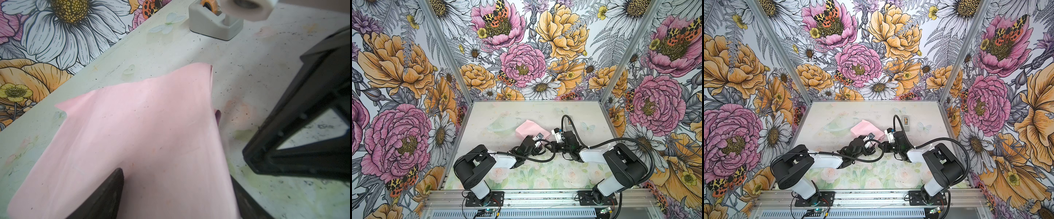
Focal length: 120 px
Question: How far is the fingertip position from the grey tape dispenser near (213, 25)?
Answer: 27.7 cm

